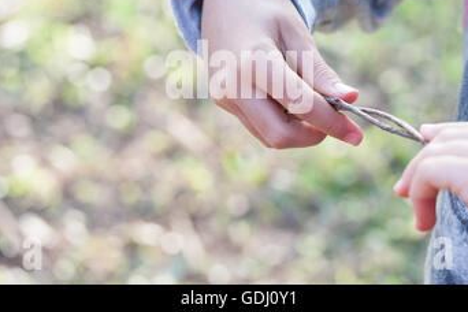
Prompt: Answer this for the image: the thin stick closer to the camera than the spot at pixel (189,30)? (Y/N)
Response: Y.

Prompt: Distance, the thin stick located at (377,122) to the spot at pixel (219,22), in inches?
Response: 4.6 inches or so.

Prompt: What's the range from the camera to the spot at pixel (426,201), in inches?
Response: Estimated at 21.0 inches.

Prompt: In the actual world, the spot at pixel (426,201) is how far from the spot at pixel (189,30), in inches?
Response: Approximately 7.9 inches.

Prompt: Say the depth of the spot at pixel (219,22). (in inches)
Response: The spot at pixel (219,22) sits about 25.3 inches away.

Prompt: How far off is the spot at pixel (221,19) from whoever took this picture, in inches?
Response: The spot at pixel (221,19) sits about 25.2 inches away.

